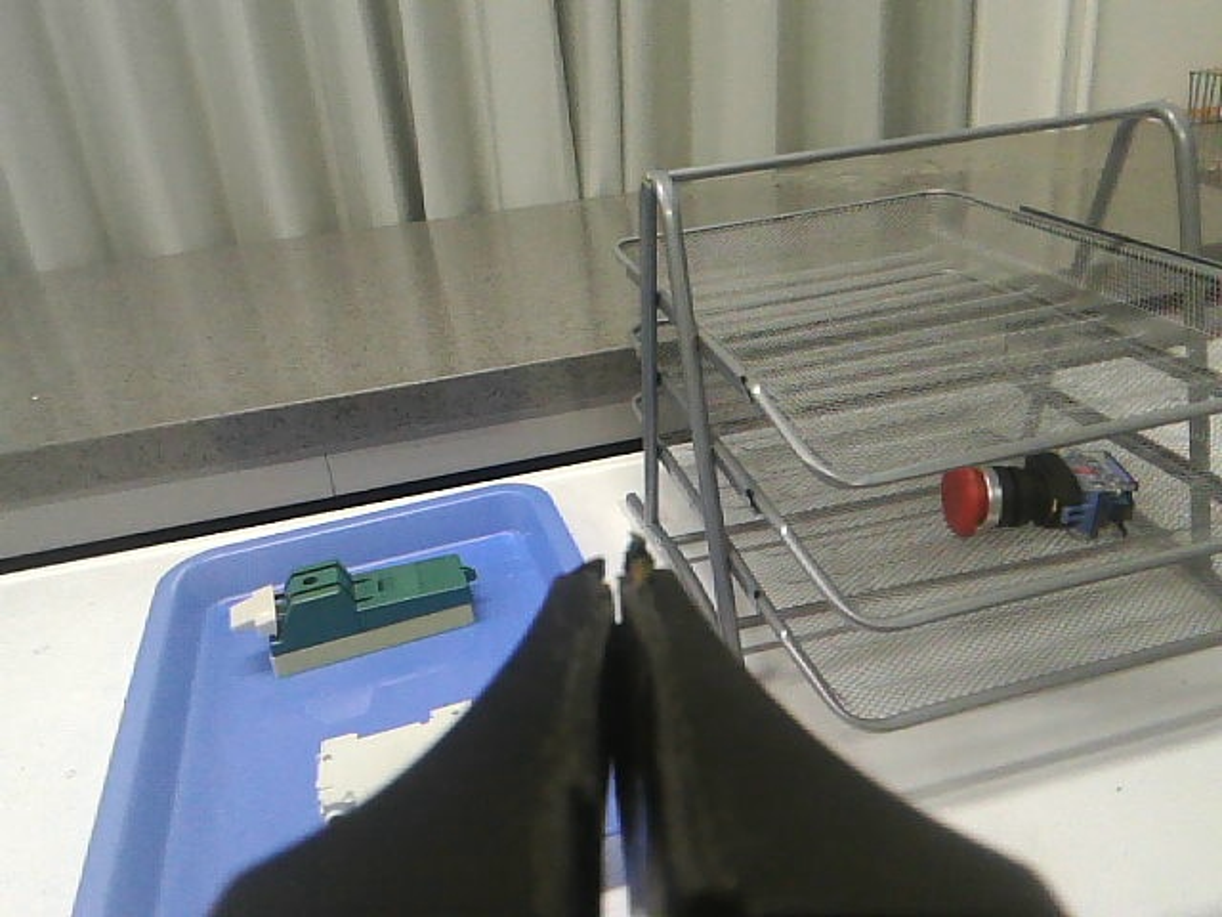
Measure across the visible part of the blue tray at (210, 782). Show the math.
Real size: about 32.0 cm
Opposite edges: (96, 824), (498, 485)
Apparent size = sqrt((498 - 96)^2 + (824 - 485)^2) = 526 px
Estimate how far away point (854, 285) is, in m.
0.633
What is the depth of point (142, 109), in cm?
116.7
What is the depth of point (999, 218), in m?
0.637
